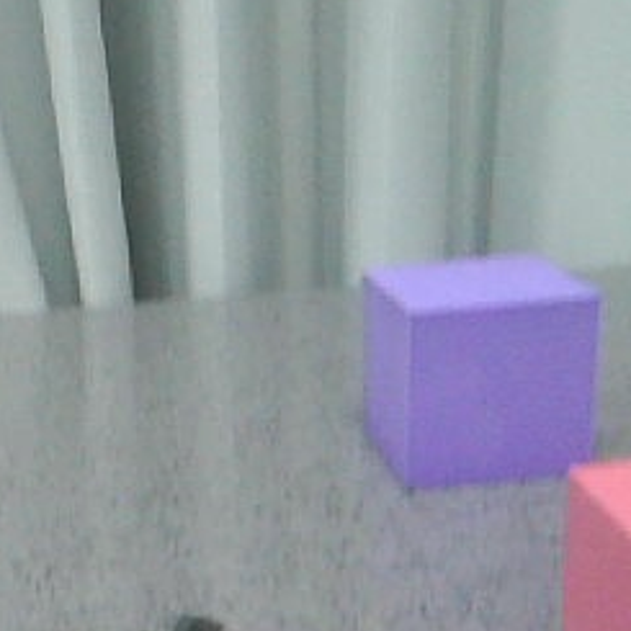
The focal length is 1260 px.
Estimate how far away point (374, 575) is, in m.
0.35
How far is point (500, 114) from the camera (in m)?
0.67
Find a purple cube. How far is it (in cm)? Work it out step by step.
Location: (480, 385)
Edges: (367, 370), (596, 370)
Size in the image = 596 - 367 = 229 px
Actual size ≈ 7.6 cm
Distance from the camera = focal length * actual size / size in the image = 1260 * 7.6 / 229 = 41.8 cm
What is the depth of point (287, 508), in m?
0.40
